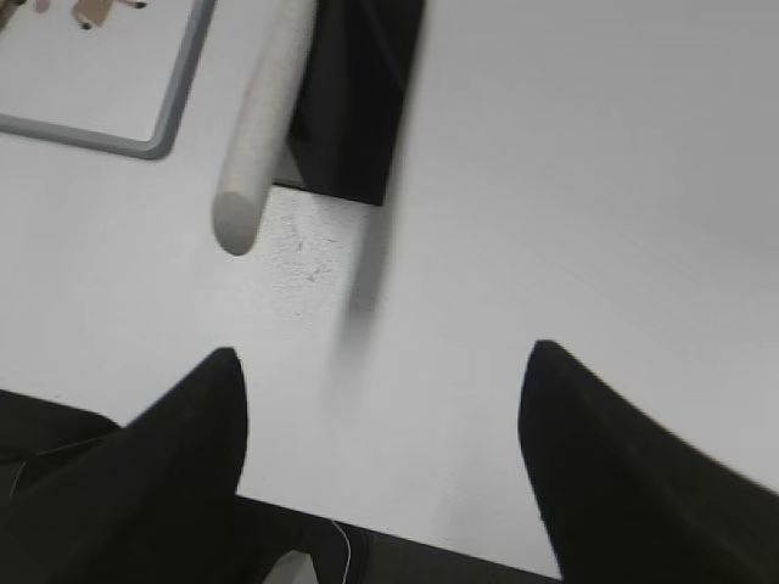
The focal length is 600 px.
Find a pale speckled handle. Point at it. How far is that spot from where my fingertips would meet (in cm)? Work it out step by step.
Where the fingertips would meet: pixel (386, 394), depth ≈ 12.1 cm
Pale speckled handle: pixel (272, 94), depth ≈ 23.3 cm
Forward = object depth - fingertip depth = 23.3 - 12.1 = 11.2 cm
Right of the fingertips ≈ -4.5 cm
Down from the fingertips ≈ -9.4 cm
Total distance = √(forward² + right² + down²) = √(11.2² + (-4.5)² + (-9.4)²) = 15.3 cm
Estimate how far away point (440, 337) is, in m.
0.358
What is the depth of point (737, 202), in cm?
37.3
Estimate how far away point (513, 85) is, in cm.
39.4
